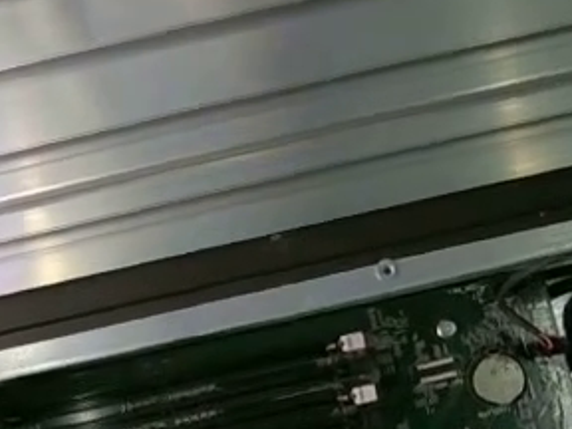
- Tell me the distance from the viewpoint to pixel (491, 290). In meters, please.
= 0.322
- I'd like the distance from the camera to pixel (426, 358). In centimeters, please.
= 31.6
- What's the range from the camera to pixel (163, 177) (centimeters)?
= 36.3
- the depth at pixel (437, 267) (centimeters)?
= 17.5
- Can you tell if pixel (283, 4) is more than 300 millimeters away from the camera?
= Yes.
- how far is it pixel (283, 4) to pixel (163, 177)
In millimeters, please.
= 99
